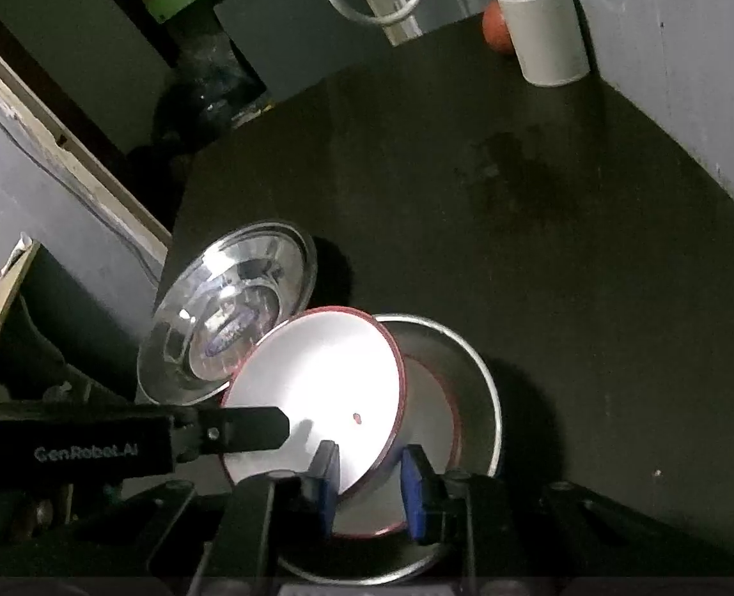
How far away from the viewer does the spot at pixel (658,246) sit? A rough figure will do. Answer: Roughly 23 cm.
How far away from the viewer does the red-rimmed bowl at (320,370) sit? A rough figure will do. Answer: Roughly 19 cm.
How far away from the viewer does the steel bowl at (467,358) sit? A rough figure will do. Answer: Roughly 19 cm.
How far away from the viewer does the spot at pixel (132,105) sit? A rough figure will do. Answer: Roughly 170 cm.
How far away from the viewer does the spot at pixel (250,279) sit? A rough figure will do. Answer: Roughly 36 cm.
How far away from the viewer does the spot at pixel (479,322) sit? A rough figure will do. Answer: Roughly 26 cm.
